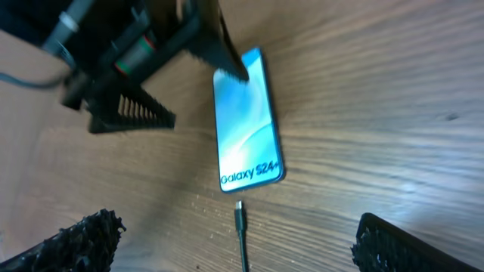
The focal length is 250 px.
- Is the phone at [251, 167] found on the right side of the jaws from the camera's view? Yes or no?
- Yes
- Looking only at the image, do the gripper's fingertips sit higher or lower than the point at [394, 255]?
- Higher
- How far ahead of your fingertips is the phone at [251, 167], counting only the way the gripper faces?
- About 5 inches
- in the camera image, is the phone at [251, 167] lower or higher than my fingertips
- Higher
